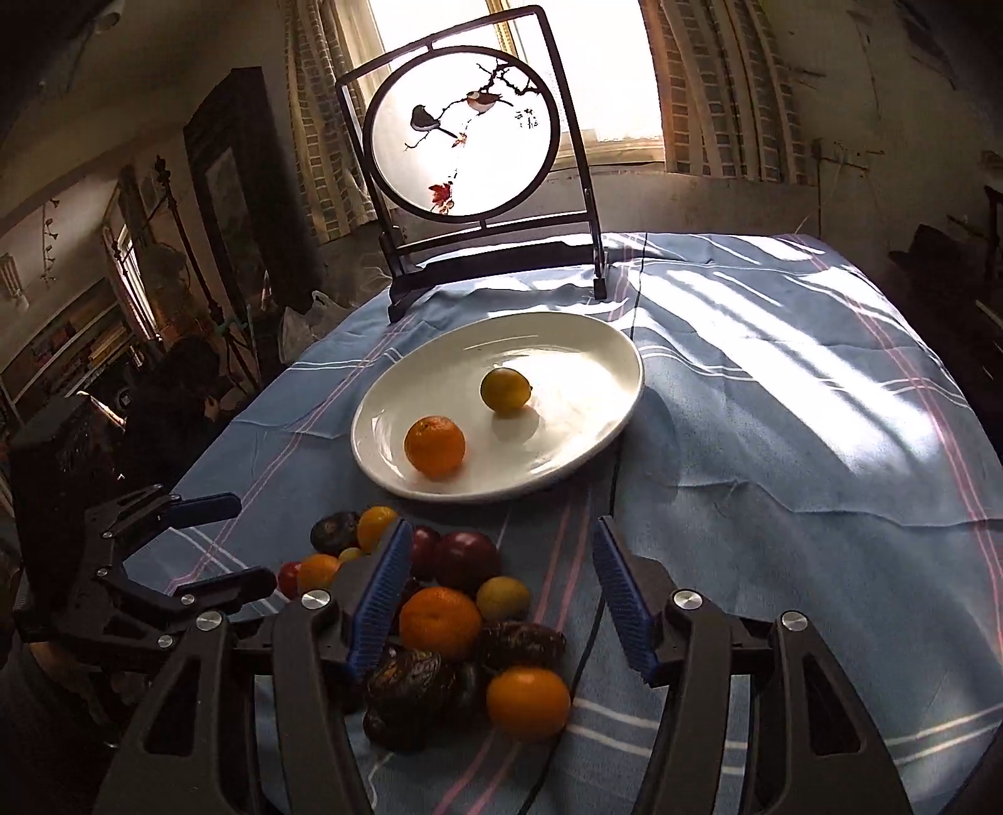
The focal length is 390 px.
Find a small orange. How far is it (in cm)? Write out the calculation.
Position in the image: (433, 442)
Endpoints: (413, 424), (457, 467)
Size in pixels = √((457 - 413)² + (467 - 424)²) = 62 px
Physical size ≈ 4.5 cm
Depth = focal length × physical size / size in pixels = 390 × 4.5 / 62 = 28.3 cm
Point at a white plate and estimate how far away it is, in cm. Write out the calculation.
Position in the image: (583, 369)
Endpoints: (353, 453), (641, 363)
Size in pixels = √((641 - 353)² + (453 - 363)²) = 302 px
Physical size ≈ 24.4 cm
Depth = focal length × physical size / size in pixels = 390 × 24.4 / 302 = 31.5 cm
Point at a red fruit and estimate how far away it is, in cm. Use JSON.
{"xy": [468, 558], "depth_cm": 20.0}
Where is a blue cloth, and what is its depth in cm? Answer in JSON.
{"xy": [806, 459], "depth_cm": 21.7}
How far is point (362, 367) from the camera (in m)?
0.50
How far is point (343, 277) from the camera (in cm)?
147.4
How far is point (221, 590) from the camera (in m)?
0.13
